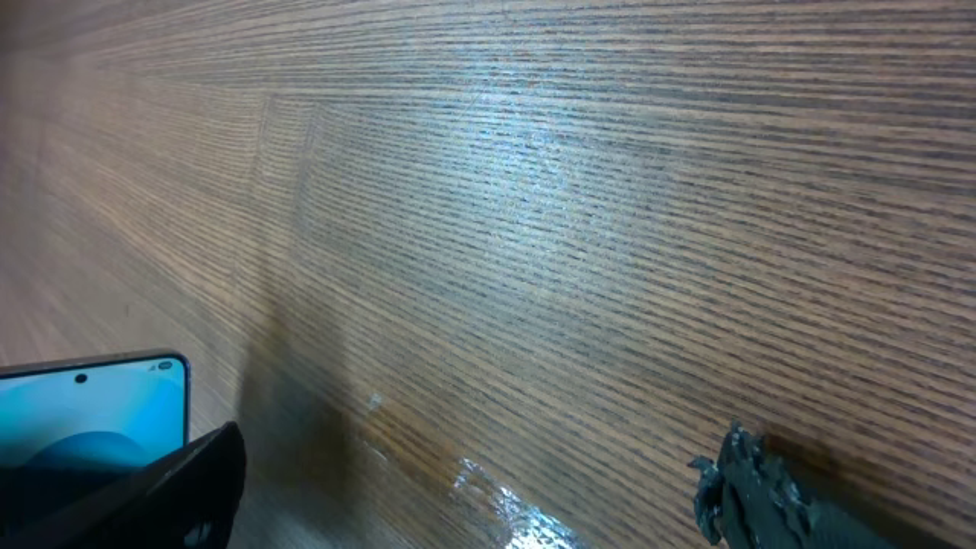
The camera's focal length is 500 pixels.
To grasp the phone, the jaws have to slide left.
